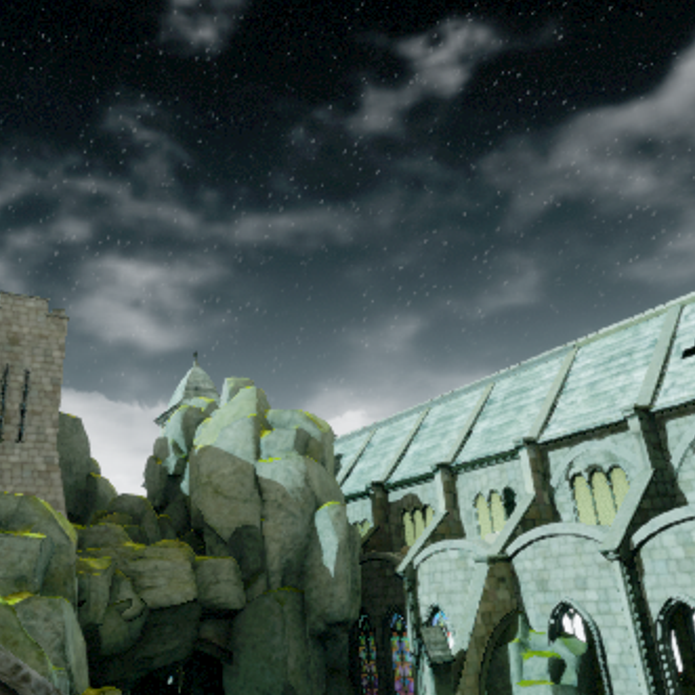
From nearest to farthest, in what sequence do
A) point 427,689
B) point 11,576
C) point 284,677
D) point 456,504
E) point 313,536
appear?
point 11,576 → point 427,689 → point 284,677 → point 313,536 → point 456,504

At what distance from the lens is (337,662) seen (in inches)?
1318

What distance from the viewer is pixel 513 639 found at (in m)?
27.4

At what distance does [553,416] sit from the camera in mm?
33670

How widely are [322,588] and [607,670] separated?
12.9 metres

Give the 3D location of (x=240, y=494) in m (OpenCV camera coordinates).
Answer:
(-5.71, 7.60, 34.90)

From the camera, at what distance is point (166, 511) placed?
4376 cm

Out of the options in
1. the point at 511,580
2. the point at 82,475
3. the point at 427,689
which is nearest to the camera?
the point at 427,689

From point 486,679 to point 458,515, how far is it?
10685 mm

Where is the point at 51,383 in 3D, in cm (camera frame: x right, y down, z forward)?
(-1463, 175, 3205)

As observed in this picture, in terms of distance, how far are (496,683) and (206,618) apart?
1325cm

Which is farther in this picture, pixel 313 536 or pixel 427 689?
pixel 313 536

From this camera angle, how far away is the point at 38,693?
11.2ft

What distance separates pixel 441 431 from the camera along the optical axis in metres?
41.9

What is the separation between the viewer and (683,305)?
32.6 metres

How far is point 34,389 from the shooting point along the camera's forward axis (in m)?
31.5

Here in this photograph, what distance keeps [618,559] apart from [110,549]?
825 inches

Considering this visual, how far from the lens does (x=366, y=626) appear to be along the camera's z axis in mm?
37976

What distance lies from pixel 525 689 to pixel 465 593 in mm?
5444

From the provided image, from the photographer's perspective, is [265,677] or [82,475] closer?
[265,677]

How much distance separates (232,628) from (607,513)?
2447 centimetres

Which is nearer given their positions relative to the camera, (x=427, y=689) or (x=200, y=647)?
(x=427, y=689)

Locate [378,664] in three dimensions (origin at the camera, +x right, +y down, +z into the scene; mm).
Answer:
(1405, 15969, 34909)
